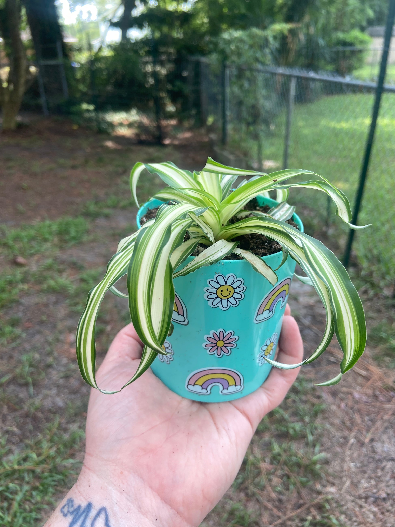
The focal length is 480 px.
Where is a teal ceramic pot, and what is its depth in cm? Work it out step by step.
Location: (224, 326)
Opposite edges: (195, 399), (273, 199)
Size in pixels = √((273 − 195)² + (399 − 199)²) = 215 px
Real size ≈ 12.9 cm
Depth = focal length × real size ÷ size in pixels = 480 × 12.9 ÷ 215 = 28.8 cm
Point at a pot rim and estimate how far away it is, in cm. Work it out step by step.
Location: (260, 197)
Opposite edges: (137, 213), (303, 229)
Size in pixels = √((303 − 137)² + (229 − 213)²) = 167 px
Real size ≈ 11.1 cm
Depth = focal length × real size ÷ size in pixels = 480 × 11.1 ÷ 167 = 31.9 cm
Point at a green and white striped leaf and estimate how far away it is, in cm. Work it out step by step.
Location: (321, 282)
Opposite edges: (269, 219), (364, 348)
Size in pixels = √((364 − 269)² + (348 − 219)²) = 160 px
Real size ≈ 8.0 cm
Depth = focal length × real size ÷ size in pixels = 480 × 8.0 ÷ 160 = 24.0 cm
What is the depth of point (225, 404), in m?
0.333
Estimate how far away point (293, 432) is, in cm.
45.9
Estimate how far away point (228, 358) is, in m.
0.300
